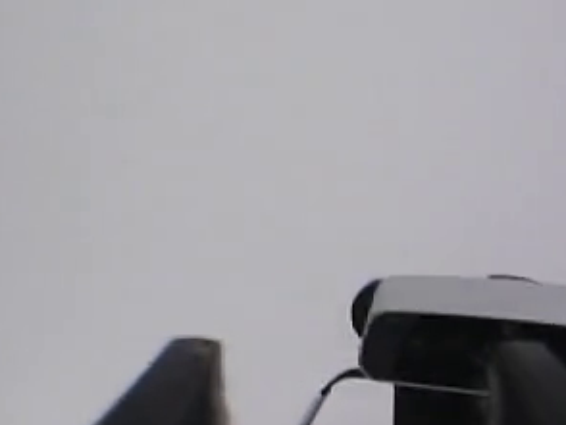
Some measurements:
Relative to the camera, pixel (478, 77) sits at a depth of 652 mm.
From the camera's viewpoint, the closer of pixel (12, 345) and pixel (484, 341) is pixel (484, 341).
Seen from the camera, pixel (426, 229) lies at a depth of 687 mm.
